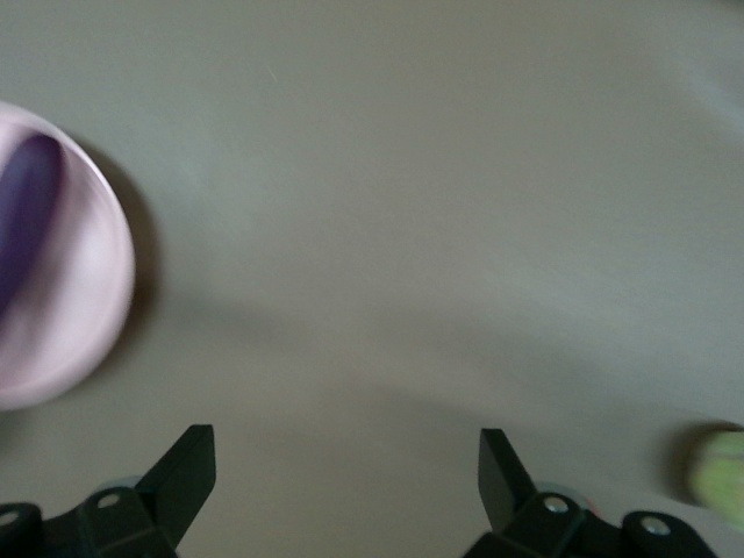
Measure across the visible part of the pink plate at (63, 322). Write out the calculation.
Real size ≈ 16.9 cm
Edge pixels: (67, 136), (67, 390)
Size in pixels = 390 - 136 = 254 px
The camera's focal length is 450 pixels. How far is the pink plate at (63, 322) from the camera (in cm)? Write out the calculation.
Distance = focal length * real size / size in pixels = 450 * 16.9 / 254 = 29.9 cm
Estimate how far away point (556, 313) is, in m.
0.34
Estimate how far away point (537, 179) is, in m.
0.33
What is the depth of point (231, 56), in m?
0.32
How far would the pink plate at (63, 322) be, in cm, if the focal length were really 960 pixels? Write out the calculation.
Distance = focal length * real size / size in pixels = 960 * 16.9 / 254 = 63.9 cm
